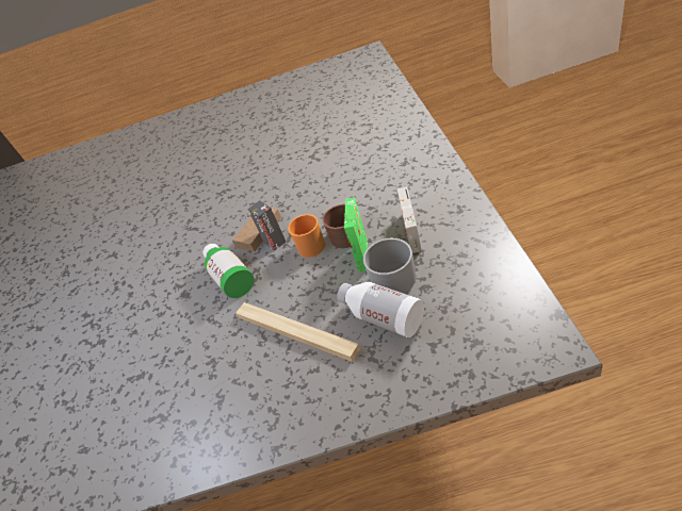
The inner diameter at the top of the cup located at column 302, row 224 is 0.048 meters.
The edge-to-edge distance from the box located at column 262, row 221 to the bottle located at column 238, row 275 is 0.060 meters.
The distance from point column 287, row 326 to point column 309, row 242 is 0.158 meters.
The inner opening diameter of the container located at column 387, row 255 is 0.069 meters.
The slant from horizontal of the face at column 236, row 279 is 89°.
